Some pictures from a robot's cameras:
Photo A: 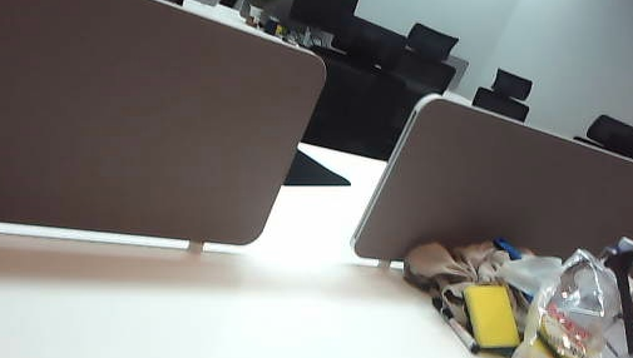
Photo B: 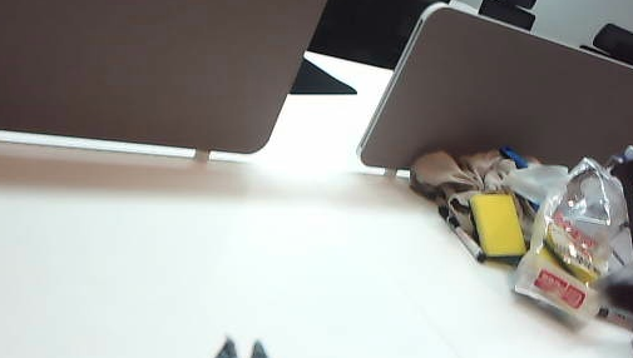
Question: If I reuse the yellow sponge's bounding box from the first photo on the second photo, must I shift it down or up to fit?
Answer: up

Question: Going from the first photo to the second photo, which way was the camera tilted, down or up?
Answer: down

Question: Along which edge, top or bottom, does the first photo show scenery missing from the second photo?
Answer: top

